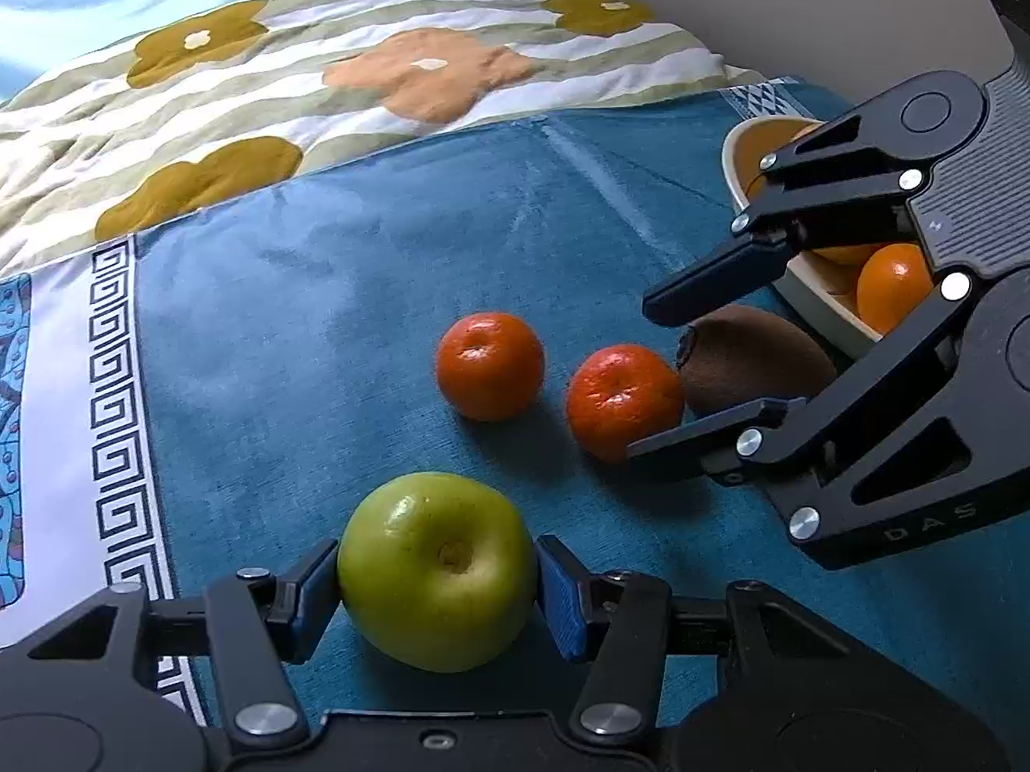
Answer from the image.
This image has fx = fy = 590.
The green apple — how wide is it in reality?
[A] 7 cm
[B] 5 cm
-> B
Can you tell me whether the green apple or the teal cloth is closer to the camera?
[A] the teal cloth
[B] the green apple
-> B
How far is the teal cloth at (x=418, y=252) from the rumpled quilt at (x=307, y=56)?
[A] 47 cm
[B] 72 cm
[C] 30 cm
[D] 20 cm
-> B
